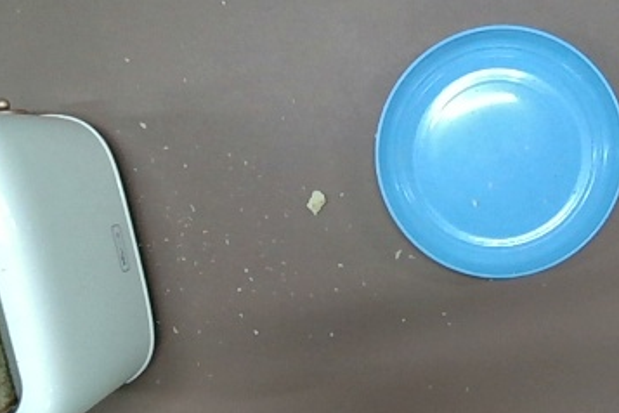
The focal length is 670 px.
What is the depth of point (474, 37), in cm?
52.6
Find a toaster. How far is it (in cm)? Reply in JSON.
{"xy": [25, 183], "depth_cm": 42.6}
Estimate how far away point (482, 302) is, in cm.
56.9
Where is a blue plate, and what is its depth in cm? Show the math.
Pixel: (503, 141)
Edges: (501, 26), (501, 276)
Size in the image = 276 − 26 = 250 px
Real size ≈ 19.9 cm
Distance from the camera = focal length × real size ÷ size in the image = 670 × 19.9 ÷ 250 = 53.3 cm
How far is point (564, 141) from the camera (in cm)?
54.3
